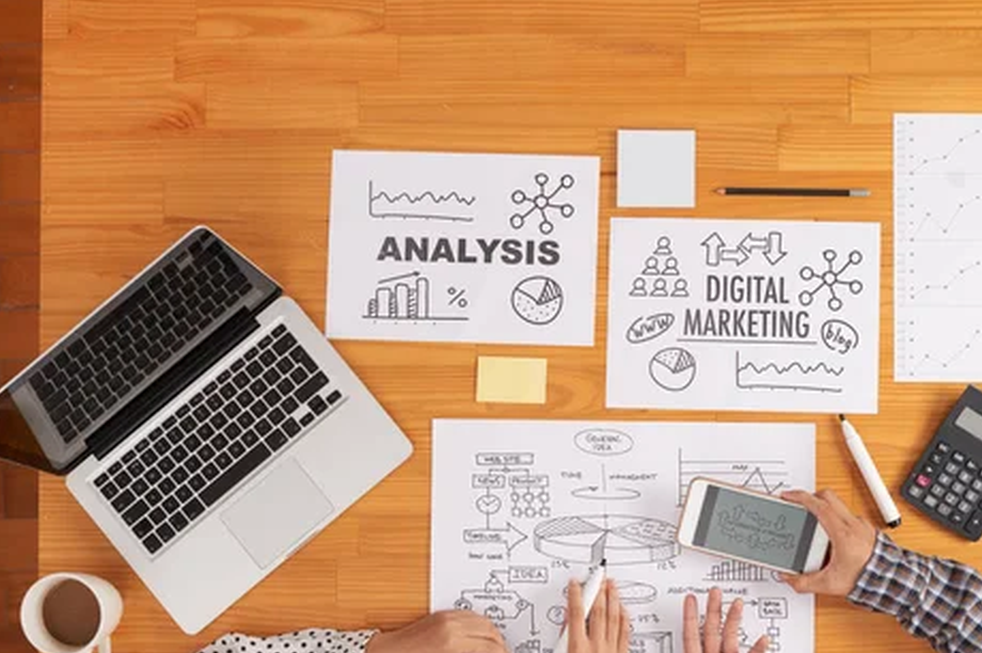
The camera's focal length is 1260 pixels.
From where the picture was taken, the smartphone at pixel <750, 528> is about 1.3 m away.
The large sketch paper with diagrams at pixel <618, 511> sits 1.3 m from the camera.
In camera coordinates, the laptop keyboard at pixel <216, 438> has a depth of 1.3 m.
